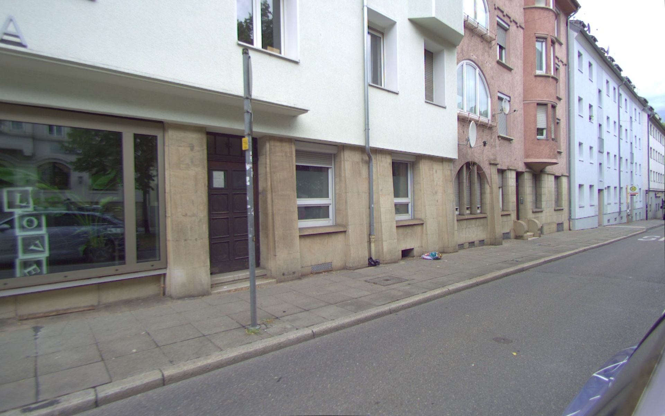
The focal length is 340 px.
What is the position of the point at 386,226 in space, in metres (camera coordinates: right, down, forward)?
(1.54, 0.57, 8.98)

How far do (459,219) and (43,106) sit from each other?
11.2 meters

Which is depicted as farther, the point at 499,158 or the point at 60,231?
the point at 499,158

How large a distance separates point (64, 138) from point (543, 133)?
1939 centimetres

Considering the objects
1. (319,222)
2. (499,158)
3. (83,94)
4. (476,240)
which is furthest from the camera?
(499,158)

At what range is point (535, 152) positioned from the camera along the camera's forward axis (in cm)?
1715

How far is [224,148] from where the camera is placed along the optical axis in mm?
6568

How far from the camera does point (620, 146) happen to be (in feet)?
99.3

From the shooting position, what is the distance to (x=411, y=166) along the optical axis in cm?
1046

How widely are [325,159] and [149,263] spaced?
4.36 m

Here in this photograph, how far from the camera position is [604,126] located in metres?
26.7

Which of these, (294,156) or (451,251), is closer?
(294,156)

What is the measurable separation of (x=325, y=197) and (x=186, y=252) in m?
3.56

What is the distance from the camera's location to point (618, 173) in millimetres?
29470

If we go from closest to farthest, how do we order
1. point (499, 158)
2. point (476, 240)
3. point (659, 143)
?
point (476, 240) → point (499, 158) → point (659, 143)

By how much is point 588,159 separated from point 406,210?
20016 mm

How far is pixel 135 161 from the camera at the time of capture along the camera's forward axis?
5339 millimetres

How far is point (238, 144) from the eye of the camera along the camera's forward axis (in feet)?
22.4

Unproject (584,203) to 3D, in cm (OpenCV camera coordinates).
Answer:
(1735, -5, 2324)

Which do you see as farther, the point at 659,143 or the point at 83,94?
the point at 659,143

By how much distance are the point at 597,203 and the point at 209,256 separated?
28.6m

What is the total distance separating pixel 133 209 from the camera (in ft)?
17.3

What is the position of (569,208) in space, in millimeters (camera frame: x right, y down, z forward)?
(15221, 248, 21683)
